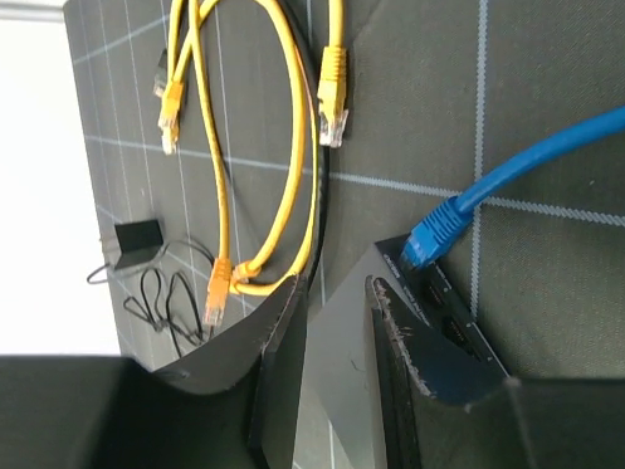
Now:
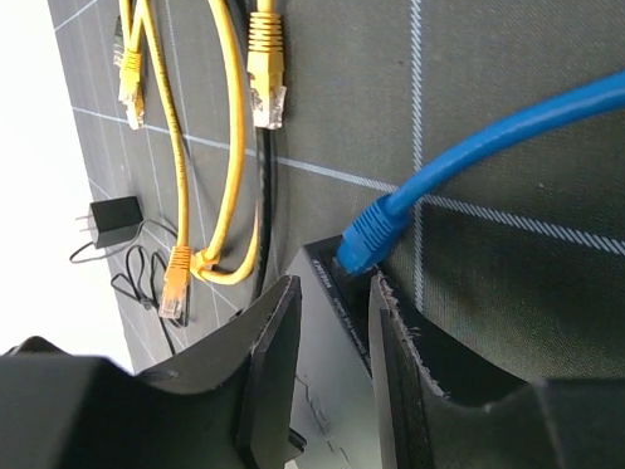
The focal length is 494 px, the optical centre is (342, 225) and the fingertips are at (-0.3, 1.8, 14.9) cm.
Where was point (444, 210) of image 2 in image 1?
[502, 209]
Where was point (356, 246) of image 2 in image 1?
[424, 241]
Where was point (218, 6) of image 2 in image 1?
[287, 41]
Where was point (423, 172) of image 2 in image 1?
[490, 176]
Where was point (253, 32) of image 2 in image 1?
[325, 63]
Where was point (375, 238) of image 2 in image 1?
[444, 232]
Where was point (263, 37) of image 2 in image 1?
[333, 68]
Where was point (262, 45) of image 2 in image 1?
[332, 75]
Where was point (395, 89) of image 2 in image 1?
[459, 111]
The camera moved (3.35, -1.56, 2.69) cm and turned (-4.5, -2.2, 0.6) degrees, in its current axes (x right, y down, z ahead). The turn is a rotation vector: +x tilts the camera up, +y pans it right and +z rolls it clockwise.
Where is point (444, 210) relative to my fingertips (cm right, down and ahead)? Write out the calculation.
Match in image 1: (502, 209)
Lens distortion: small
Corrected for the turn = (502, 209) rotated by (4.5, 2.2, -0.6) degrees = (524, 168)
Disparity in x = 524 − 444 = 80 px
Pixels from centre = 524 − 342 = 182 px
Depth = (focal length × move right − pixels from centre × move ahead) / disparity = (494 × 3.35 − 182 × 2.69) / 80 = (1654.9 − 489.58) / 80 = 1165.32 / 80 = 14.6 cm
Right of the camera = (x − centre x) × depth / focal length = (444 − 342) × 14.6 / 494 = 3.0 cm
Down from the camera = (y − centre y) × depth / focal length = (210 − 225) × 14.6 / 494 = -0.4 cm
From the fingertips = (right, down, depth) − fingertips = (3.0, -0.4, 14.6) − (-0.3, 1.8, 14.9) = (3.3, -2.2, -0.3) cm
Between the fingers? maybe
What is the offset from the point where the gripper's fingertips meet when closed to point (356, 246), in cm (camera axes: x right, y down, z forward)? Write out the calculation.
Match in image 1: (424, 241)
Lens distortion: small
Corrected for the turn = (424, 241) rotated by (4.5, 2.2, -0.6) degrees = (444, 201)
Disparity in x = 444 − 356 = 88 px
Pixels from centre = 444 − 342 = 102 px
Depth = (focal length × move right − pixels from centre × move ahead) / disparity = (494 × 3.35 − 102 × 2.69) / 88 = (1654.9 − 274.38) / 88 = 1380.52 / 88 = 15.7 cm
Right of the camera = (x − centre x) × depth / focal length = (356 − 342) × 15.7 / 494 = 0.4 cm
Down from the camera = (y − centre y) × depth / focal length = (246 − 225) × 15.7 / 494 = 0.7 cm
From the fingertips = (right, down, depth) − fingertips = (0.4, 0.7, 15.7) − (-0.3, 1.8, 14.9) = (0.7, -1.1, 0.8) cm
Between the fingers? maybe
